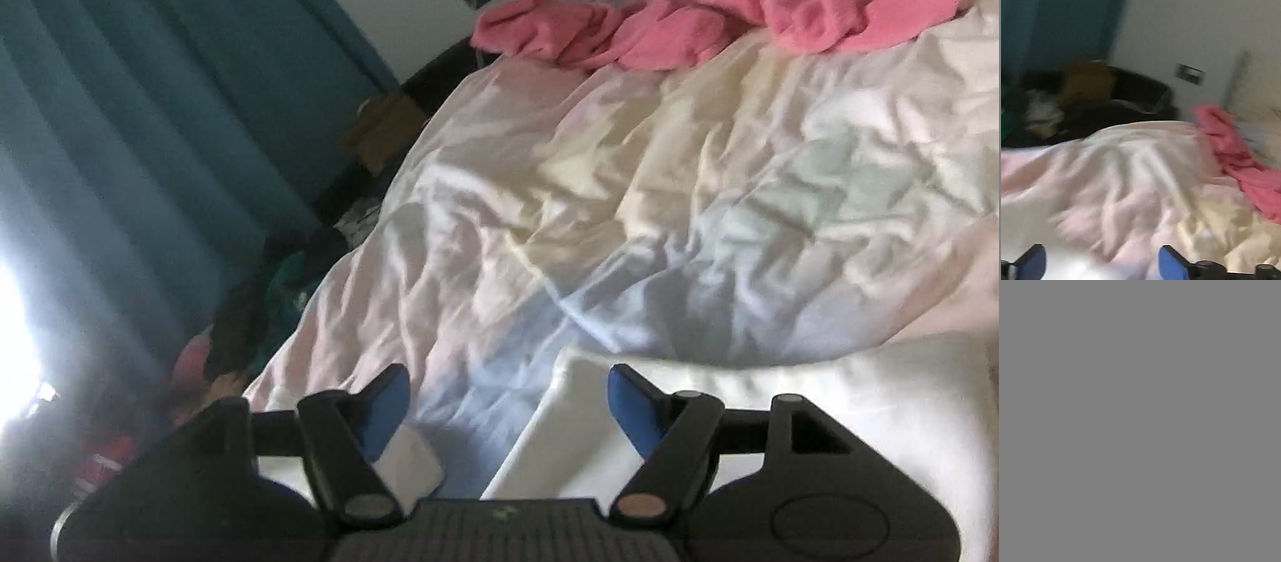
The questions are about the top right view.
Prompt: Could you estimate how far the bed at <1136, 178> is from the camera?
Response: 52 centimeters

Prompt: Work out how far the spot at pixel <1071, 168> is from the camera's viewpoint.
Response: 45 centimeters

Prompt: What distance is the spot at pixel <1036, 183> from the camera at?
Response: 39 centimeters

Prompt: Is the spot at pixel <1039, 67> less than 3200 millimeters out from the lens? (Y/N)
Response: Y

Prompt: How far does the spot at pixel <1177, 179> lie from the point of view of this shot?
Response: 56 centimeters

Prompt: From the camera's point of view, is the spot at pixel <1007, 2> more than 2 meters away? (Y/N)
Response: N

